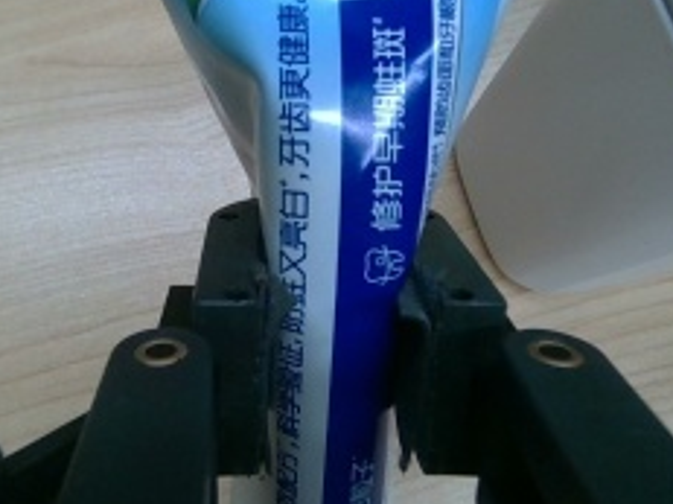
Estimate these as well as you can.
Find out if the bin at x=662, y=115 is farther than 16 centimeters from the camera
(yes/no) no
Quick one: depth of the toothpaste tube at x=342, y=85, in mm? 71 millimeters
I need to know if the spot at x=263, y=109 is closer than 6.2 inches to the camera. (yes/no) yes
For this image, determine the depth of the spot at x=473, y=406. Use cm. 8.2 centimeters
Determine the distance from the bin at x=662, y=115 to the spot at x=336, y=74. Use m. 0.081 meters
